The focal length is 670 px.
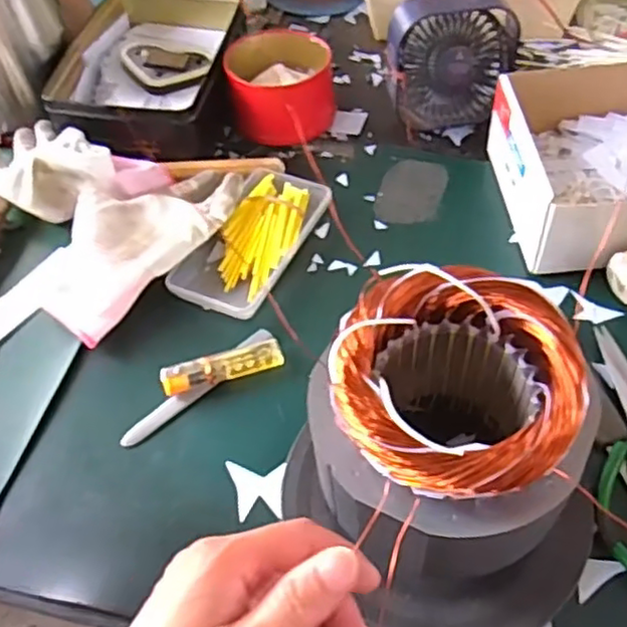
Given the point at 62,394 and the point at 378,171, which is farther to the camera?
the point at 378,171

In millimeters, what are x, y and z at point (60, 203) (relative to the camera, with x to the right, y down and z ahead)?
(-217, -95, 610)

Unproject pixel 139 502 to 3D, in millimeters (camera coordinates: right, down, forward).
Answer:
(-113, 125, 449)

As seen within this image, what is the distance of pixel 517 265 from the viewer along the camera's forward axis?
56.0 centimetres

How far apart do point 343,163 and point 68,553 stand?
1.351 ft

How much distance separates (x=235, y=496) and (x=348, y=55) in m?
0.536

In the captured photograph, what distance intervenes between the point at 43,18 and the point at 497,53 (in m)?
0.431

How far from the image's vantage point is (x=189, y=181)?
0.621 m

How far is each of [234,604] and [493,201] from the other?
44.0 cm

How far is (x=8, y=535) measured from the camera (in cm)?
45.0

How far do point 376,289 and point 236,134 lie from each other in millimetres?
407

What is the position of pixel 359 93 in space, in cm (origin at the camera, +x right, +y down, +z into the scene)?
(5.2, -23.9, 74.0)

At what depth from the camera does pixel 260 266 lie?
0.565 meters

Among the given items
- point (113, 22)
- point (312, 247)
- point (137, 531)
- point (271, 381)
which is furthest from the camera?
point (113, 22)

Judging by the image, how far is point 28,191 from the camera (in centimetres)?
60.5

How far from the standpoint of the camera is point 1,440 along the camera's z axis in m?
0.496

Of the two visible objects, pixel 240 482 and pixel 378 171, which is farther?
pixel 378 171

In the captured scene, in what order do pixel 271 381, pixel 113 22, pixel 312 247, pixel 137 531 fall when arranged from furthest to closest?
pixel 113 22
pixel 312 247
pixel 271 381
pixel 137 531

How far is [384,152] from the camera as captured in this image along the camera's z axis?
2.176 ft

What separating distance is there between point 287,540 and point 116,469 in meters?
0.206

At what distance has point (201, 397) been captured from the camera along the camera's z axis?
505mm

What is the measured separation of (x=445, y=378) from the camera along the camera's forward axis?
420mm

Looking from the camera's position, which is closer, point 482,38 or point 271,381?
point 271,381
